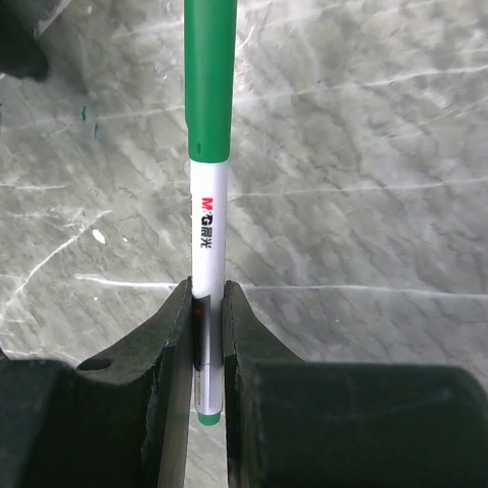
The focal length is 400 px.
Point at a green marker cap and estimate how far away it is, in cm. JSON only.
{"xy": [210, 19], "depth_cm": 8.7}
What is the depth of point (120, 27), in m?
0.15
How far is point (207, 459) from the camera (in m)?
0.23
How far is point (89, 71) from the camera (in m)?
0.16
